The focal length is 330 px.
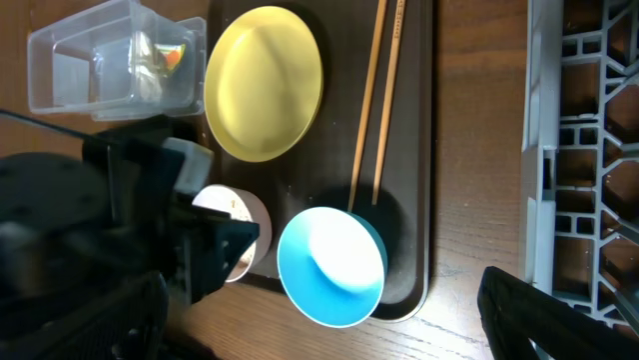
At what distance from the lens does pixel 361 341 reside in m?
0.35

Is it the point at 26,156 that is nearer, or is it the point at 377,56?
the point at 26,156

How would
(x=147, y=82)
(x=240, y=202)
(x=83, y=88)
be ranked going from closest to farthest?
(x=240, y=202) → (x=147, y=82) → (x=83, y=88)

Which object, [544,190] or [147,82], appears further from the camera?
[147,82]

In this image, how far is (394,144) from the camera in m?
0.32

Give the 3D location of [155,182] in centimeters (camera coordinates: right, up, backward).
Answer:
(-10.9, -0.3, -21.8)

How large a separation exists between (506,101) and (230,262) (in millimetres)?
281

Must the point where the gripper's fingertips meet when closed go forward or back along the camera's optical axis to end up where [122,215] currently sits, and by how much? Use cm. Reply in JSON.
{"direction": "forward", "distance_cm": 9.6}

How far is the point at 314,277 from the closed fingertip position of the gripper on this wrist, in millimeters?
282

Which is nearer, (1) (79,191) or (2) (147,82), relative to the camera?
(1) (79,191)

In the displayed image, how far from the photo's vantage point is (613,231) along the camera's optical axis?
9.15 inches

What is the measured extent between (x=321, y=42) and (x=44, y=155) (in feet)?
0.91

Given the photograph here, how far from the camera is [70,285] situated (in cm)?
17.8

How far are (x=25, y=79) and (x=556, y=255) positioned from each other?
1081 millimetres

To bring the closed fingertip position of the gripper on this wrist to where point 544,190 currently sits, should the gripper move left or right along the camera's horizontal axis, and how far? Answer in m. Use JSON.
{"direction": "right", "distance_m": 0.132}

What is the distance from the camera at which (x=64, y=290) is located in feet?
0.58

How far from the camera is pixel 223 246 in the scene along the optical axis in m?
0.28

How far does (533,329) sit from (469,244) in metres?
0.24

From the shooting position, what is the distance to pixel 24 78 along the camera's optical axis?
0.79 meters

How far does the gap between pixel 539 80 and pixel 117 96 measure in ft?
2.07

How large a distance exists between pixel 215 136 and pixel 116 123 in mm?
277

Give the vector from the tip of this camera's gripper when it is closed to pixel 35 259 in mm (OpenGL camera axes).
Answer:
(-136, -4, -61)

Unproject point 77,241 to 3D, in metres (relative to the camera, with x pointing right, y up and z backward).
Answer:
(-0.122, -0.032, -0.163)

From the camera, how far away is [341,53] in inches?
13.78

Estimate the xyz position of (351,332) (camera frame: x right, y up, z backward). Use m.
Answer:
(0.039, -0.171, -0.359)

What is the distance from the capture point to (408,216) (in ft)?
1.05

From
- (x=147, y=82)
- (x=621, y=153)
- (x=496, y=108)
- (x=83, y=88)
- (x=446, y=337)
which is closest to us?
(x=621, y=153)
